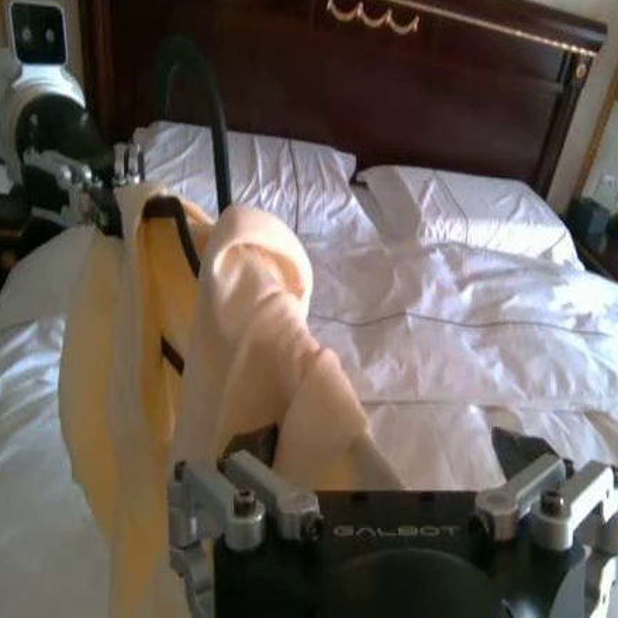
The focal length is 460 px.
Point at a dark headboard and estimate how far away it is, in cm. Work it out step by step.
Pixel: (463, 82)
Opposite edges: (82, 24), (580, 86)
Span in the image = sqrt((580 - 82)^2 + (86 - 24)^2) = 502 px
Real span: about 188.6 cm
Distance = focal length * real span / span in the image = 460 * 188.6 / 502 = 172.8 cm
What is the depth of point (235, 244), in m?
0.218
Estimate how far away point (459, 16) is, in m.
1.699
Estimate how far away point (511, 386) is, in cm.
106.5
